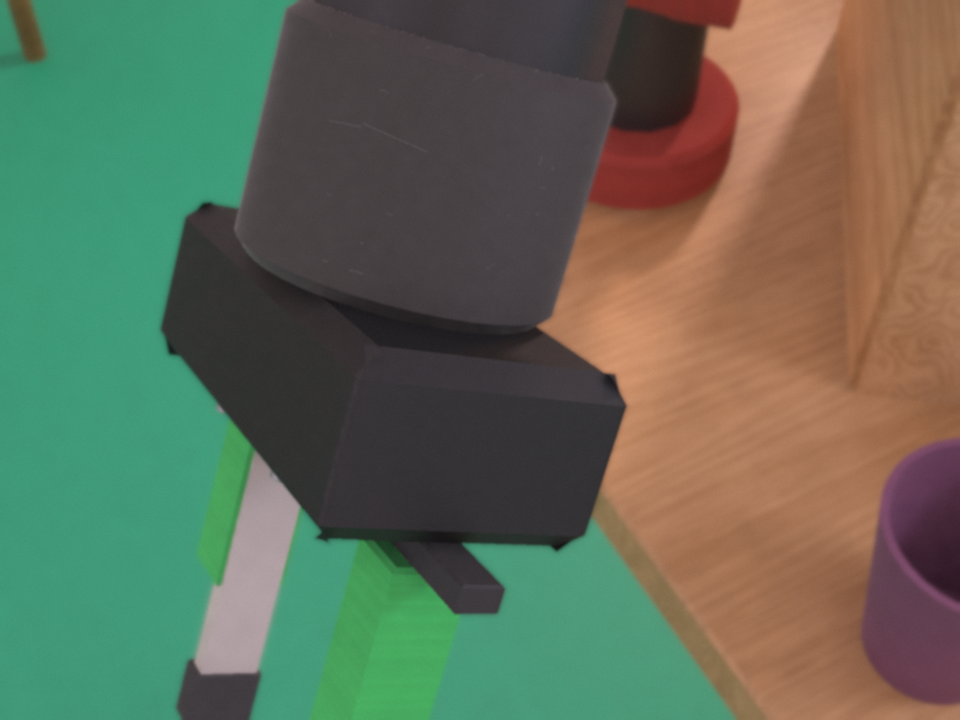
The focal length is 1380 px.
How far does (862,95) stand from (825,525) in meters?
0.225

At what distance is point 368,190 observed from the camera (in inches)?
9.71

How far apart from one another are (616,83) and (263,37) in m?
1.186

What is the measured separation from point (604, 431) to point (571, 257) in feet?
1.356

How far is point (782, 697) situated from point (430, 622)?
0.974 feet

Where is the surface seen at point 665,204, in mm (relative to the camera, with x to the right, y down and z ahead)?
(92, -77, 683)

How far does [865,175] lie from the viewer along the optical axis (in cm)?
63.6

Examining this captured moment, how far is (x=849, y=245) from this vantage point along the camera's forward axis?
658mm

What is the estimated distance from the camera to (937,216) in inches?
20.79

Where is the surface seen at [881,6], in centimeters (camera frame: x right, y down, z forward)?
(18.8, -16.6, 64.5)

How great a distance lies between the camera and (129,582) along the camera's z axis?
1250 mm

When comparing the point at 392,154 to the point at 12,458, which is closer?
the point at 392,154

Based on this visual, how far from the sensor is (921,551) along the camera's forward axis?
53.4cm

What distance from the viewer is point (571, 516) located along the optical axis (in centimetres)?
26.3

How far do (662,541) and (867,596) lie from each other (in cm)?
8.7

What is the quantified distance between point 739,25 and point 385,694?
0.602 metres

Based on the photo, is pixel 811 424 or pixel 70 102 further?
pixel 70 102

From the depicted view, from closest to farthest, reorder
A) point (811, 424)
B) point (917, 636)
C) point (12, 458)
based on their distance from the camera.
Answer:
1. point (917, 636)
2. point (811, 424)
3. point (12, 458)

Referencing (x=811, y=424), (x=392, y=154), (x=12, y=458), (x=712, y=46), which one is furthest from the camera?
(x=12, y=458)

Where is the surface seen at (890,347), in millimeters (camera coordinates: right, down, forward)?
(176, -5, 588)

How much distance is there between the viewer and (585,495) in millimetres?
263

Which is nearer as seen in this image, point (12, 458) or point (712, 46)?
point (712, 46)

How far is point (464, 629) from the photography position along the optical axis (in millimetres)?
1221
